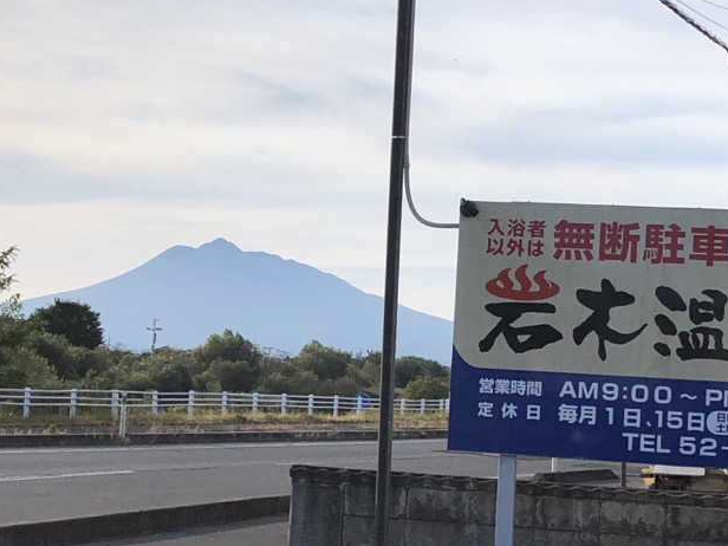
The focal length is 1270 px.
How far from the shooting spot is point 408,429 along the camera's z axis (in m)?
40.5

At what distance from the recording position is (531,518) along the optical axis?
26.9ft

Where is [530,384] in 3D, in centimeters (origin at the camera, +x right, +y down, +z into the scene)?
(104, 70, 791)

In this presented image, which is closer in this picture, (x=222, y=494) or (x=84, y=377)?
(x=222, y=494)

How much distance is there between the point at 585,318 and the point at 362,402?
135 ft

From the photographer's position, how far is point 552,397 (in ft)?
25.9

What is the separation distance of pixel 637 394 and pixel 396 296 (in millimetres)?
1636

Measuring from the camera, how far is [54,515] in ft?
44.9

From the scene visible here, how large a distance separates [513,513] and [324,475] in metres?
1.35

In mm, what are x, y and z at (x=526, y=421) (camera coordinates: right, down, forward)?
(1012, 924, 7891)

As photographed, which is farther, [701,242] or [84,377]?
[84,377]

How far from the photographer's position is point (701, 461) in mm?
7635

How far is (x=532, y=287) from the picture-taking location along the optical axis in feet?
26.2

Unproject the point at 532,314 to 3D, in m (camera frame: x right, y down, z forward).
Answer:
(1.06, 0.26, 7.97)

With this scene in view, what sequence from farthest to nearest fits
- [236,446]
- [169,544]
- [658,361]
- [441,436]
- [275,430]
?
1. [441,436]
2. [275,430]
3. [236,446]
4. [169,544]
5. [658,361]

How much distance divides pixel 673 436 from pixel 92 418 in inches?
999

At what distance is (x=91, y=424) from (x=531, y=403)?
23.5 meters

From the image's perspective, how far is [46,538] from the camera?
12.2m

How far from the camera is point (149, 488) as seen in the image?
17.4 m

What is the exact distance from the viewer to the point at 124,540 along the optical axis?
42.6 ft

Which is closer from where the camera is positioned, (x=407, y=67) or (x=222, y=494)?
(x=407, y=67)

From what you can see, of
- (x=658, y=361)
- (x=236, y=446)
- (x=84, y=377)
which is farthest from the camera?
(x=84, y=377)

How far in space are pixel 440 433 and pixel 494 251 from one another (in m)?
33.7
